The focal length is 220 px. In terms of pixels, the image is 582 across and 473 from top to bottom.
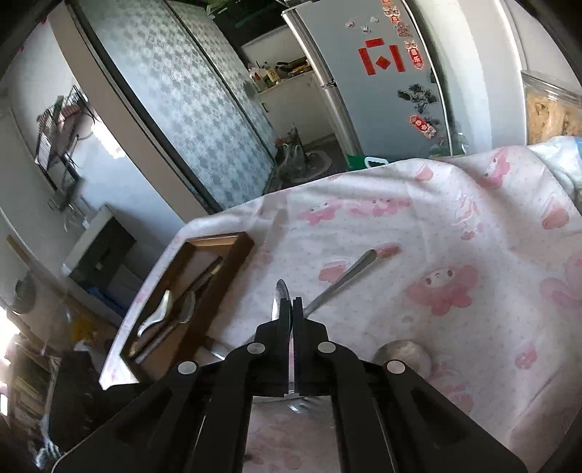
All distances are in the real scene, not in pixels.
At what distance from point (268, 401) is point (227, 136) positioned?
141.7 centimetres

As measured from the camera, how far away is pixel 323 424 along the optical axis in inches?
5.26

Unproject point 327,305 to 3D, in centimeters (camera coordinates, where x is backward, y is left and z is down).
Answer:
(-21.3, -3.7, 6.0)

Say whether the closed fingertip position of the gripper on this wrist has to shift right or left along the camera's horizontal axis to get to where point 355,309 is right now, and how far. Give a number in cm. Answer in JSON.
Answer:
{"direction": "right", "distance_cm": 6.0}

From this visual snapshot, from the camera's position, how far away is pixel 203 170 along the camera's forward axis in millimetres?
1010

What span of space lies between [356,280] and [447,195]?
0.156 meters

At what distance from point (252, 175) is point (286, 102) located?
2.954ft

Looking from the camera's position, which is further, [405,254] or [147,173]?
[147,173]

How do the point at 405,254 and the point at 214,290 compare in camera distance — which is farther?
the point at 214,290

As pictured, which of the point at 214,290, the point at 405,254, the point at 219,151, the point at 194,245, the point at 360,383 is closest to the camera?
the point at 360,383

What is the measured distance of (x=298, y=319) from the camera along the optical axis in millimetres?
100

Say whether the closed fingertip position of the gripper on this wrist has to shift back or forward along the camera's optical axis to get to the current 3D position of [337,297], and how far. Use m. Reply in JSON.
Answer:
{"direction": "forward", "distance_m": 0.085}

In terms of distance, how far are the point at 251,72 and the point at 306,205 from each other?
79.14 inches

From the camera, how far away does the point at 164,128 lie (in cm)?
79.6

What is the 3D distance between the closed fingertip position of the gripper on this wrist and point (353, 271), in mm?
115

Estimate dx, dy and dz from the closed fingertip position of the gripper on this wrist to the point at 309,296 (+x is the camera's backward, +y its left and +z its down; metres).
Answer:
(-0.102, -0.019, 0.017)

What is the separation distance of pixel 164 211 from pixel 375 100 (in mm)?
865

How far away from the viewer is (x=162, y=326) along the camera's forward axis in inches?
11.50

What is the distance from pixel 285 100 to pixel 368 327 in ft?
6.784

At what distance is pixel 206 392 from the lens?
2.48 inches

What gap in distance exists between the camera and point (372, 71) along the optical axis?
51.2 centimetres

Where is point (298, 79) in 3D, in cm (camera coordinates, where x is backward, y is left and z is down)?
(-155.3, -7.2, -144.8)

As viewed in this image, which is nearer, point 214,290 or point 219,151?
point 214,290

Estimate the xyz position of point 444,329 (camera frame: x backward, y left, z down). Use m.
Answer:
(-0.139, -0.125, 0.068)

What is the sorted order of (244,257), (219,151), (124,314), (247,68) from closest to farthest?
(244,257) → (124,314) → (219,151) → (247,68)

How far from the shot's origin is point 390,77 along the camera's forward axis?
0.513m

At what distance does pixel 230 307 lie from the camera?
0.898 ft
